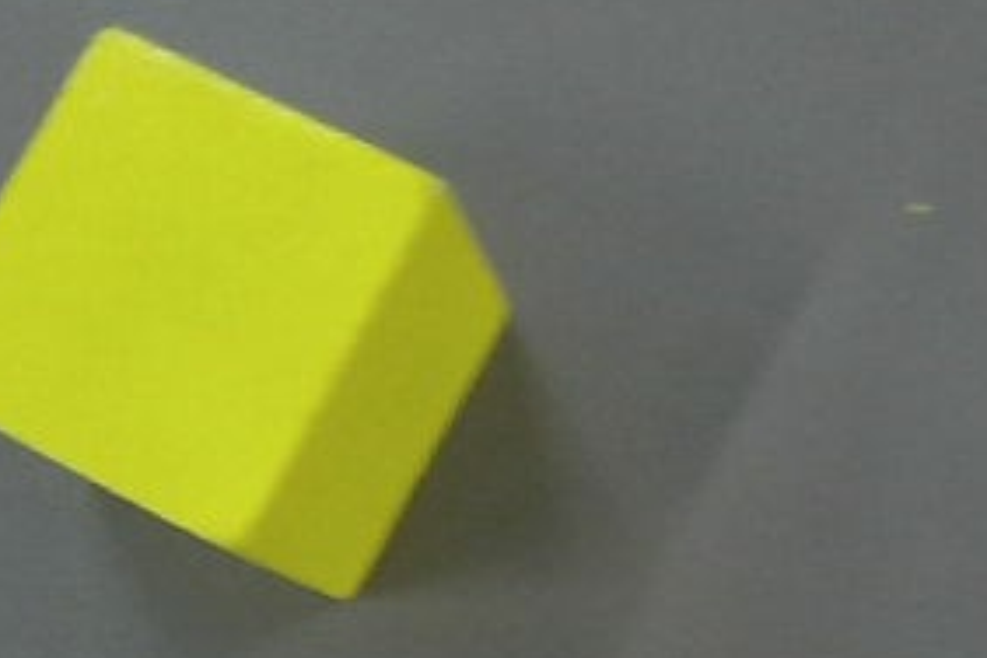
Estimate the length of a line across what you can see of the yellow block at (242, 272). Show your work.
Actual size ≈ 4.9 cm
Opposite edges: (121, 496), (321, 127)
Size in pixels = √((321 - 121)² + (496 - 127)²) = 420 px
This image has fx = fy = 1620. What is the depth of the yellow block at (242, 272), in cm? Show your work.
Distance from the camera = focal length × actual size / size in pixels = 1620 × 4.9 / 420 = 18.9 cm
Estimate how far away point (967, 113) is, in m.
0.236
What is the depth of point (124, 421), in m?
0.190
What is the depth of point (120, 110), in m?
0.196
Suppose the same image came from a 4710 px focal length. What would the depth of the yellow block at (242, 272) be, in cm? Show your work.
Distance from the camera = focal length × actual size / size in pixels = 4710 × 4.9 / 420 = 55.0 cm
